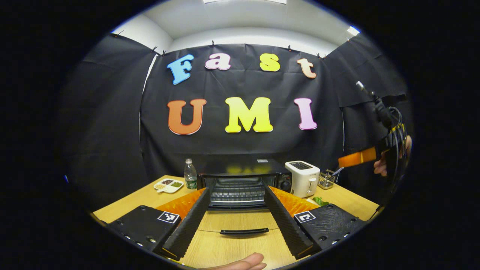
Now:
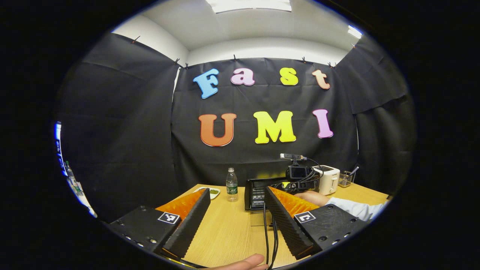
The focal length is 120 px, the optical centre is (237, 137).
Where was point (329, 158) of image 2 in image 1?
[310, 152]
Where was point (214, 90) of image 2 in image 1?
[186, 75]
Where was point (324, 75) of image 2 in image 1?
[310, 64]
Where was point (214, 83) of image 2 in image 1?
[187, 69]
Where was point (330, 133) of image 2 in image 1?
[313, 125]
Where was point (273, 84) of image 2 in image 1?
[251, 69]
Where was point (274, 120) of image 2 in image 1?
[248, 107]
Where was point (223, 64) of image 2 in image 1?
[200, 50]
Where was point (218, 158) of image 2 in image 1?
[184, 147]
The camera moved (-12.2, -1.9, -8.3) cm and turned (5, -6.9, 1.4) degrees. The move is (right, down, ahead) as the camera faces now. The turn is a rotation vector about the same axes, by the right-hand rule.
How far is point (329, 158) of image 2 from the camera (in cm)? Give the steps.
Match in image 1: (310, 152)
Lens distortion: too large to triangulate
Depth ~ 77.5 cm
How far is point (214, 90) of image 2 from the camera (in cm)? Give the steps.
Match in image 1: (186, 75)
Lens distortion: too large to triangulate
Depth ~ 96.3 cm
